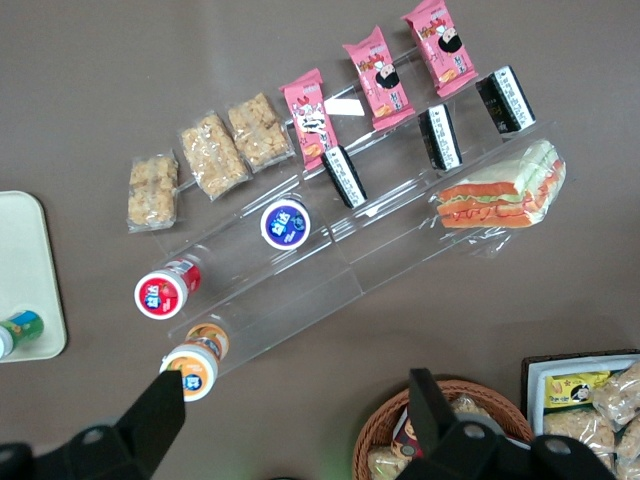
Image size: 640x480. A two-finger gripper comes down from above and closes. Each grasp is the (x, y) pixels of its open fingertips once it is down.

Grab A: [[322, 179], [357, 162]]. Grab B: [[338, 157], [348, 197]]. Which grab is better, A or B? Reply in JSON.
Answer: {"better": "A", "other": "too_narrow"}

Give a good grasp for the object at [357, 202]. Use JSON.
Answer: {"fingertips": [[324, 187], [361, 167]]}

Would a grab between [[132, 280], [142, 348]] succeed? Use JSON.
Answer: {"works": false, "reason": "slips"}

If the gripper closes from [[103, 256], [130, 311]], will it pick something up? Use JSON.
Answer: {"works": false, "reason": "misses"}

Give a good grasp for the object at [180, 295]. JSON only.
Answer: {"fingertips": [[149, 263], [189, 313]]}

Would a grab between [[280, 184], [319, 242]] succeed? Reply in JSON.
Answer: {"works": true}

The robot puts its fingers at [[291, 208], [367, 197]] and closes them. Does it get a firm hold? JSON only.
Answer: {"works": false, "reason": "finger_hits_object"}

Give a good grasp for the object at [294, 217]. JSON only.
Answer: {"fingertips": [[260, 204], [314, 238]]}

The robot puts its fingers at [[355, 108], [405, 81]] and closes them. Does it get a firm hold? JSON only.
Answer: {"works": true}

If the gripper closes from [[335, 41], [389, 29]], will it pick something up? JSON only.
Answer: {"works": false, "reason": "slips"}

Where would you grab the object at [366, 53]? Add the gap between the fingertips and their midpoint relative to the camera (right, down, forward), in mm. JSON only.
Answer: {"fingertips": [[350, 92], [404, 82]], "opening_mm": 75, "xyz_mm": [74, -212, 531]}

